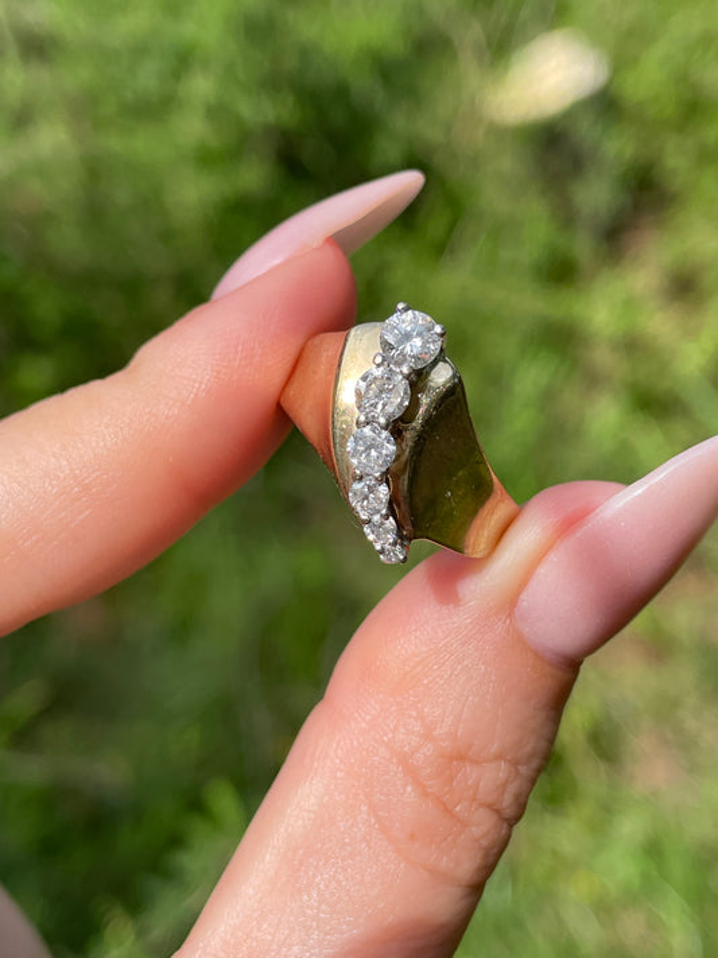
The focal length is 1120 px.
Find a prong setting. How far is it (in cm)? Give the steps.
Position in the image: (379, 421)
Endpoints: (379, 555), (406, 305)
Size in the image = √((406 - 379)² + (555 - 305)²) = 251 px
True size ≈ 1.9 cm
Depth = focal length × true size / size in the image = 1120 × 1.9 / 251 = 8.5 cm
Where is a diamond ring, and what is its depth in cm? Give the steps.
Position in the image: (412, 443)
Endpoints: (372, 325), (447, 546)
Size in the image = √((447 - 372)² + (546 - 325)²) = 233 px
True size ≈ 1.7 cm
Depth = focal length × true size / size in the image = 1120 × 1.7 / 233 = 8.2 cm
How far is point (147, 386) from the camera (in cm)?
10.0
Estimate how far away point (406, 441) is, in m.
0.08
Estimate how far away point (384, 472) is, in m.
0.08
